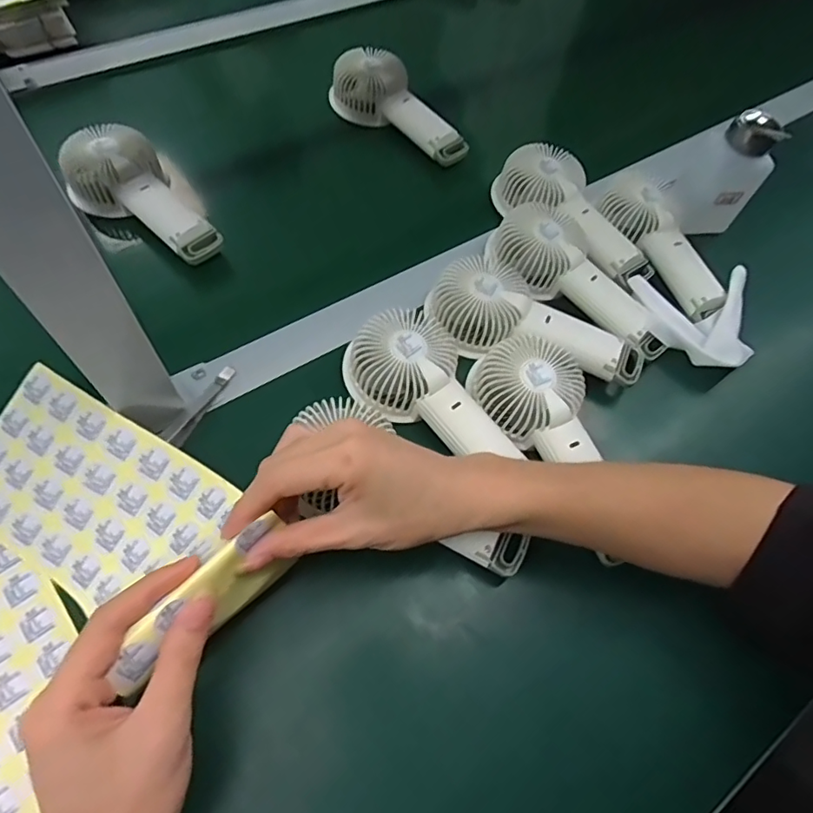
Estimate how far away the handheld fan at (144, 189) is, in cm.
48.2
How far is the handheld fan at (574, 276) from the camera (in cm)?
47.2
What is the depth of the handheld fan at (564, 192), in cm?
51.4
